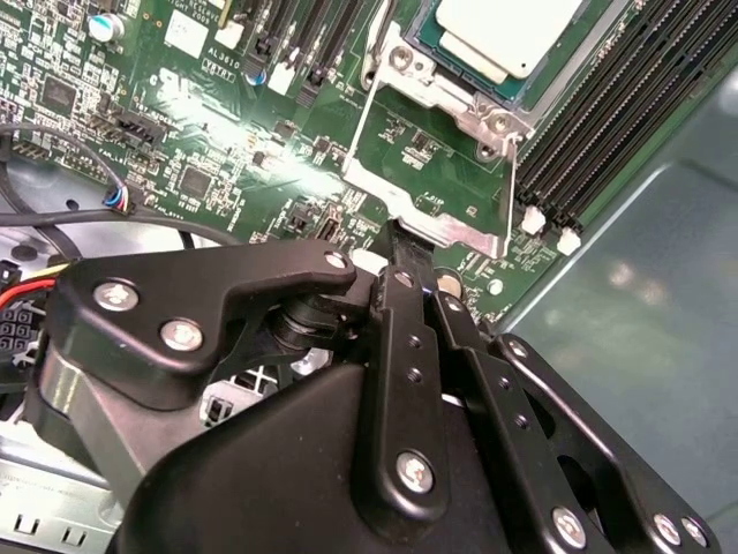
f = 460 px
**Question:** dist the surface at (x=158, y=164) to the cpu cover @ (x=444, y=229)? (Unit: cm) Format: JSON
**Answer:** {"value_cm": 12.2}

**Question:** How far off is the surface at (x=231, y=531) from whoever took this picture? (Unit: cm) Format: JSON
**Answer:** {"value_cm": 5.2}

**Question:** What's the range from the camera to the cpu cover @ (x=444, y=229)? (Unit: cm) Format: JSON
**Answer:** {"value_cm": 17.1}

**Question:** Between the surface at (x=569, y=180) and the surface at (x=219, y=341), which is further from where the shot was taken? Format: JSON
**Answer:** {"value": "surface at (x=569, y=180)"}

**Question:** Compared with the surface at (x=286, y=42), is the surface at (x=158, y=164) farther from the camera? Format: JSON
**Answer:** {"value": true}

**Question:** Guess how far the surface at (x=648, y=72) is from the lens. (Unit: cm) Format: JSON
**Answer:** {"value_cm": 17.4}

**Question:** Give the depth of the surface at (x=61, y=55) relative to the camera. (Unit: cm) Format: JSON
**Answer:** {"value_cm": 16.8}

